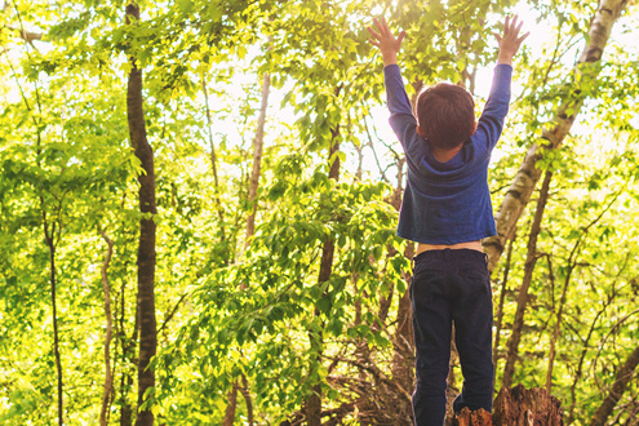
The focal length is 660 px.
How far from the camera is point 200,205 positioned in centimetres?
1246

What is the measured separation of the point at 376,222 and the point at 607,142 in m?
12.3

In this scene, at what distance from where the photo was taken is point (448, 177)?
133 inches

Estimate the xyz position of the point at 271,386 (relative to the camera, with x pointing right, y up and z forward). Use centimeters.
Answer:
(-41, -148, 559)

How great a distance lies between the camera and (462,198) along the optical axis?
11.1 ft

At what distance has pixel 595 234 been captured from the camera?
1250 centimetres

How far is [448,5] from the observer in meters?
4.77

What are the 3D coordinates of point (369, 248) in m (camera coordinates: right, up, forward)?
(0.39, -0.28, 5.26)

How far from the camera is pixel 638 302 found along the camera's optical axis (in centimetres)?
1273

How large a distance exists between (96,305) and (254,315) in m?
8.82

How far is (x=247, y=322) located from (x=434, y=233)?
1997 mm

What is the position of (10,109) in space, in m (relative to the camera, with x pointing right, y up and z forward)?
(-4.04, 1.36, 8.42)

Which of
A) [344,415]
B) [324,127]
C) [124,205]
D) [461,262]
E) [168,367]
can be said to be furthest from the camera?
[124,205]

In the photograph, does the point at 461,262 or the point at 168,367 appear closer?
the point at 461,262

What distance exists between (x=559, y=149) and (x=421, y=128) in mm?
4777

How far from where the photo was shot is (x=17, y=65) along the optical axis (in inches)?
400

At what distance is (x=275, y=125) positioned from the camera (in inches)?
606

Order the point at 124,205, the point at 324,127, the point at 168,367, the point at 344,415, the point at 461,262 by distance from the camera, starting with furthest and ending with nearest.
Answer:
the point at 124,205 > the point at 344,415 > the point at 168,367 > the point at 324,127 > the point at 461,262

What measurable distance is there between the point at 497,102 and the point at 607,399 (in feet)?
25.8

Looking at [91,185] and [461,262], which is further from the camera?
[91,185]

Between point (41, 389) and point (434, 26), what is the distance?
33.4 ft

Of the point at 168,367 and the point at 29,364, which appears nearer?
the point at 168,367

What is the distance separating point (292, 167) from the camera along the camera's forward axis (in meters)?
5.69
